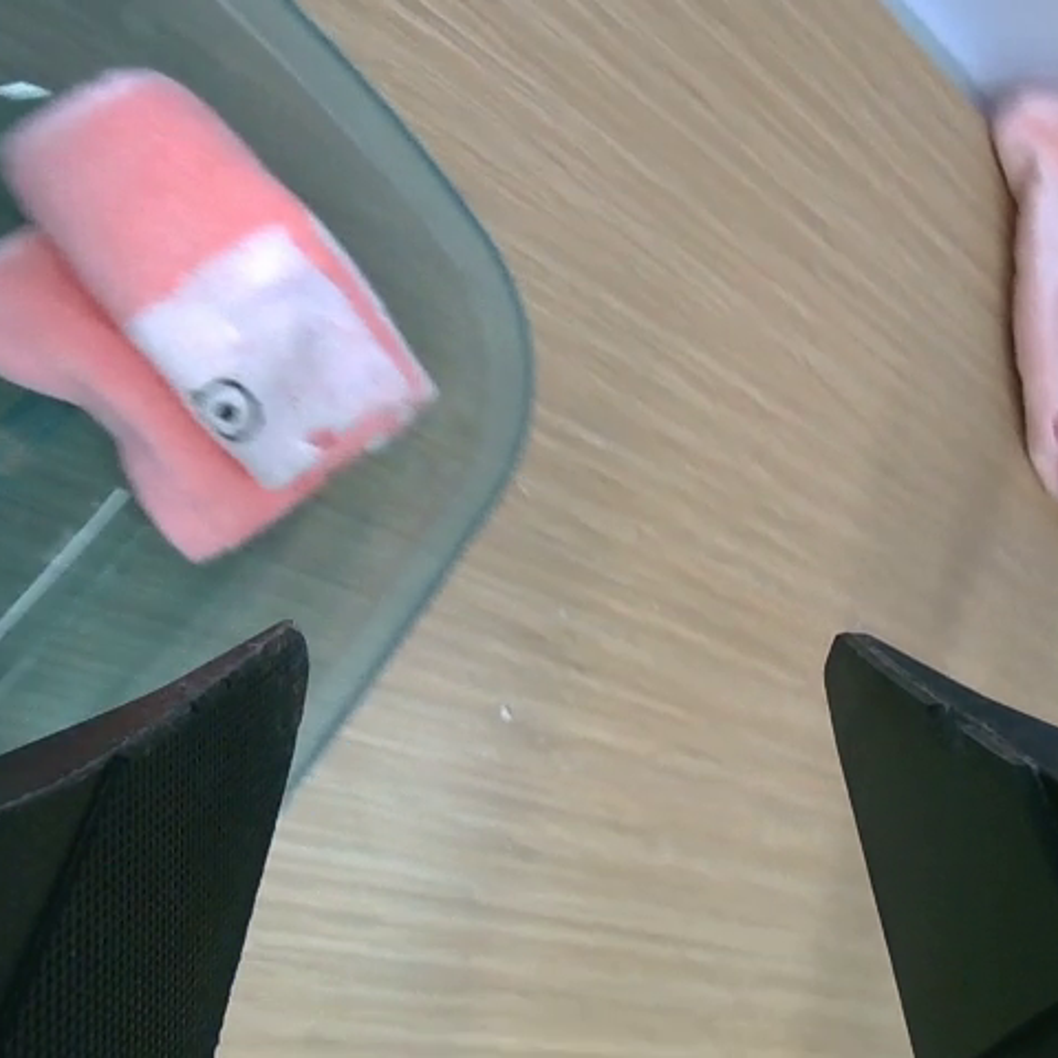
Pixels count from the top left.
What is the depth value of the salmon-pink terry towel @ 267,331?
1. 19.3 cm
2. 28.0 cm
2. 28.0 cm
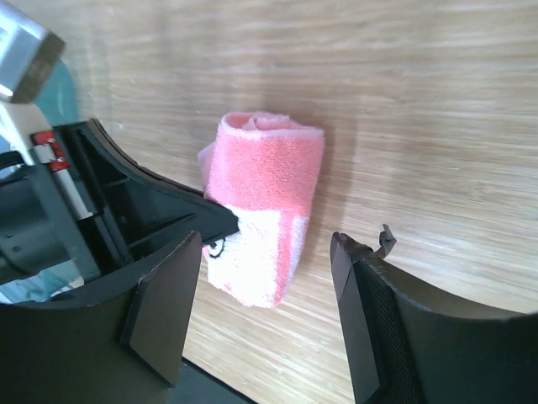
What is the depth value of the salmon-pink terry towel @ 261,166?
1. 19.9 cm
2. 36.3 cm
1. 19.9 cm
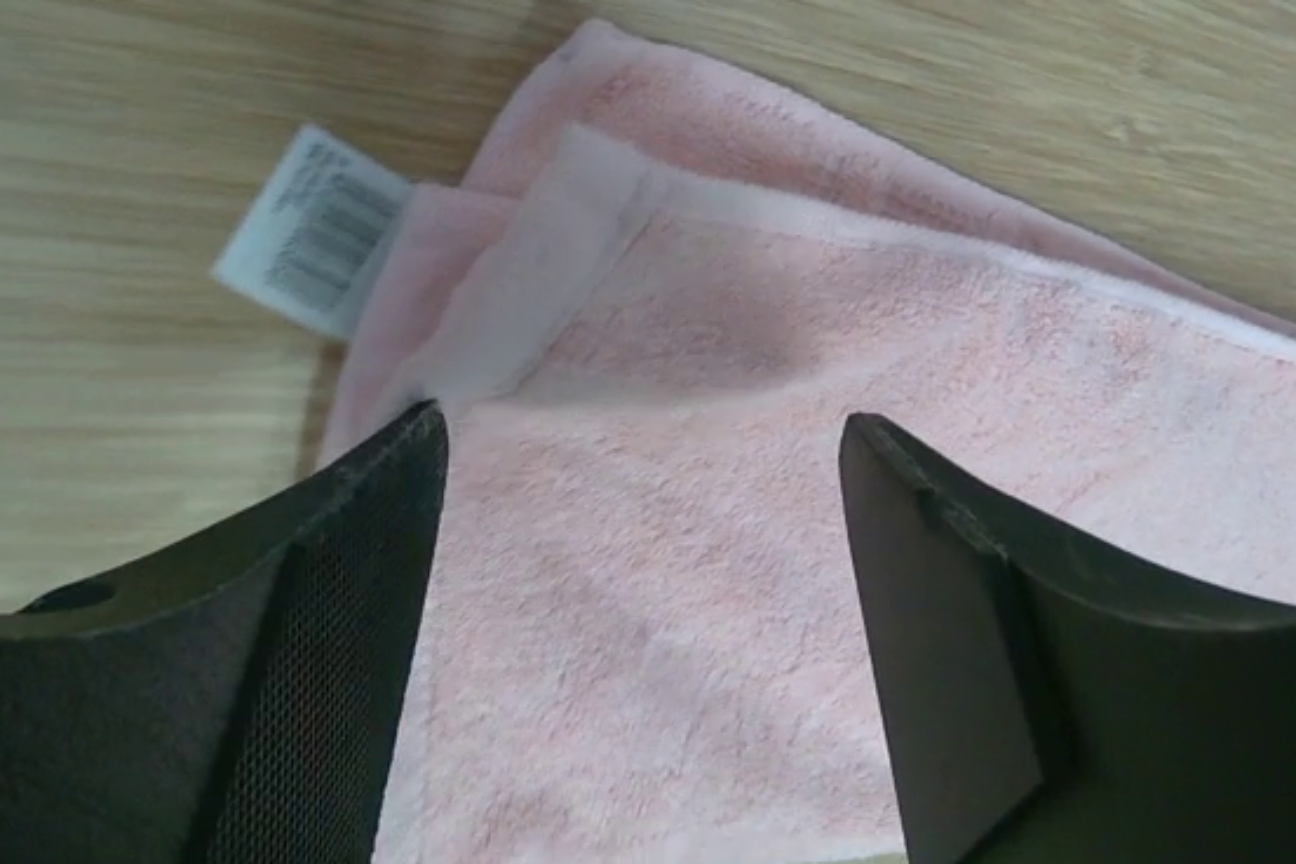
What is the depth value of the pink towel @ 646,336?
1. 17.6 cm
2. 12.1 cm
1. 17.6 cm
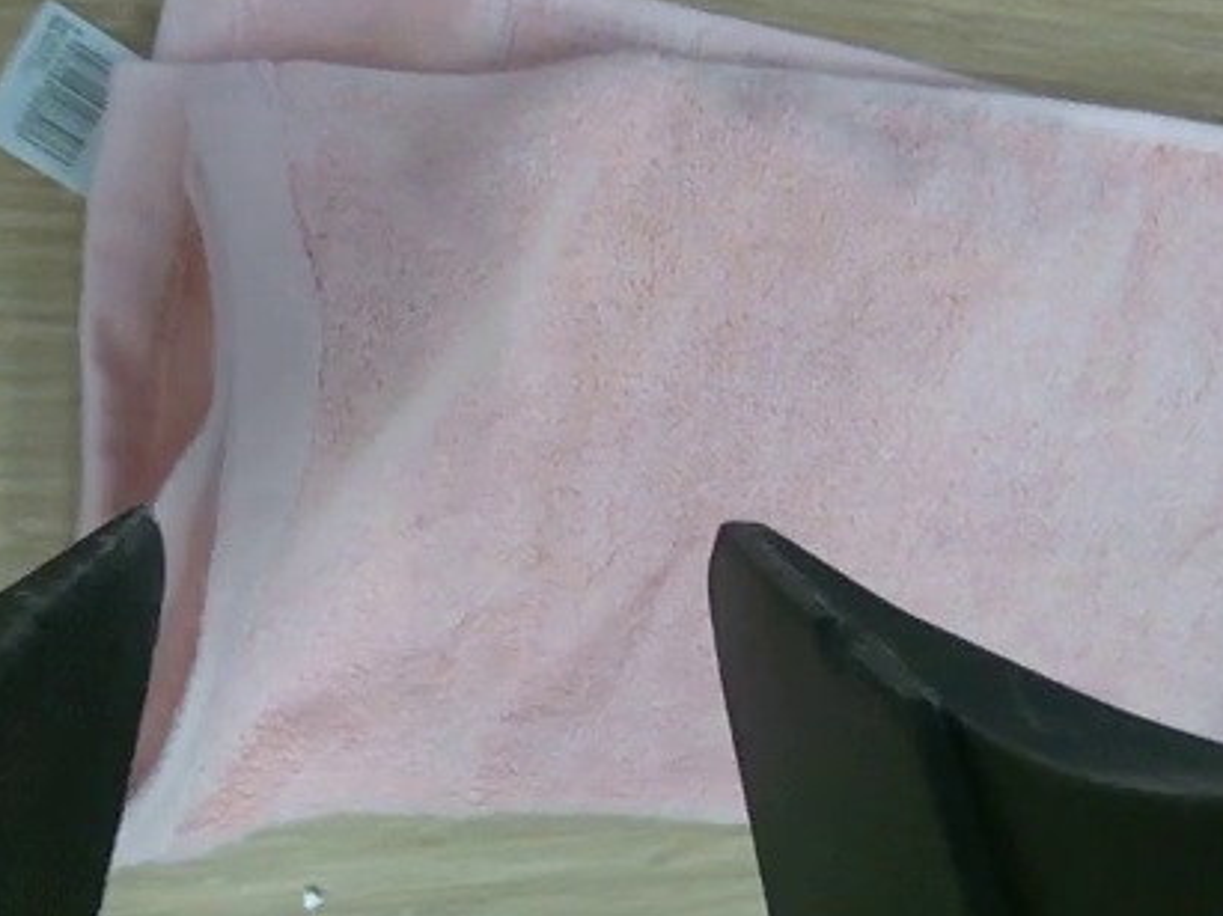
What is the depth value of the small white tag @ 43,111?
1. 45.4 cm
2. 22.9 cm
2. 22.9 cm
